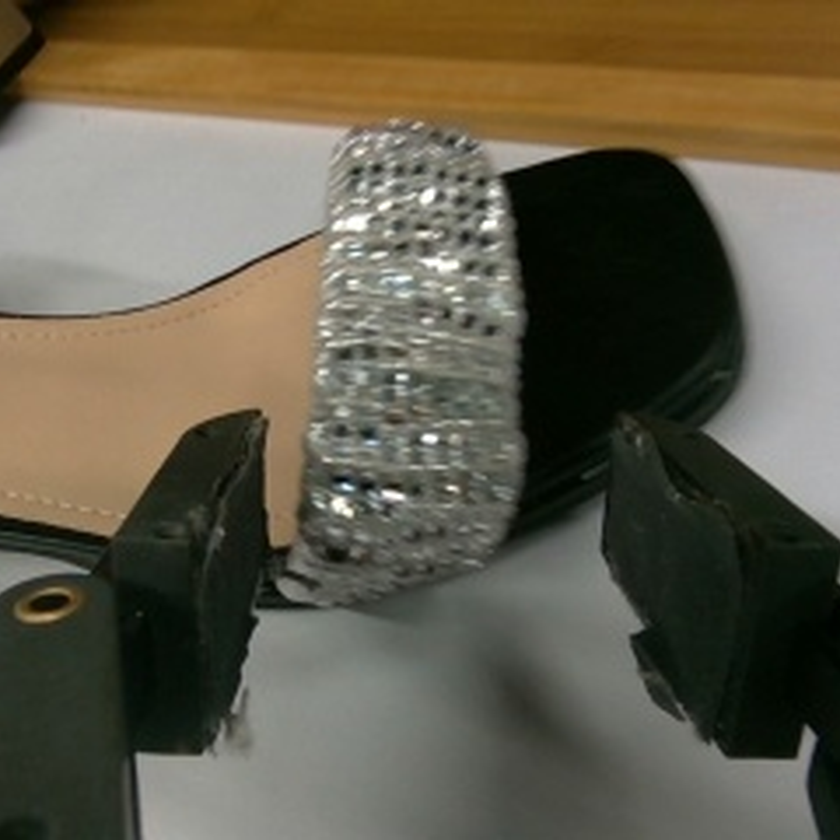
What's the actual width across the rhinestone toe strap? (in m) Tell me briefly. 0.029 m, roughly.
